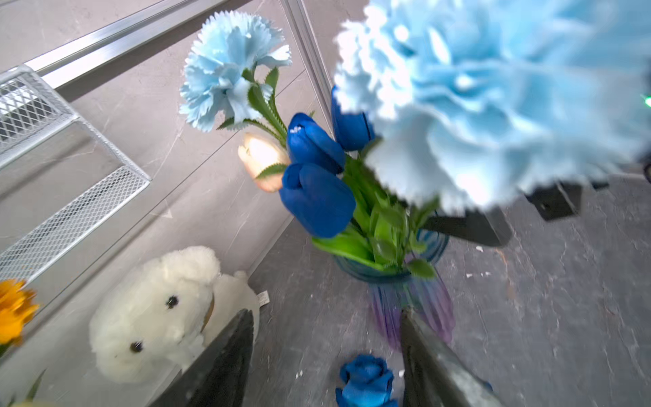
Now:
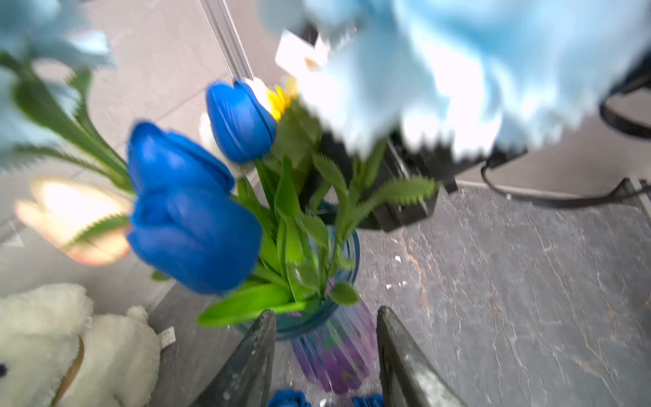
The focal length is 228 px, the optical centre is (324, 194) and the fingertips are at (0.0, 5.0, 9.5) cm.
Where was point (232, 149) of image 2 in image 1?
[344, 141]
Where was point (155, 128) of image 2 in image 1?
[302, 120]
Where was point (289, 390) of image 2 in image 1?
[371, 355]
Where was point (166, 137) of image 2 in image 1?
[305, 131]
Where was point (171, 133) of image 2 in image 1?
[309, 126]
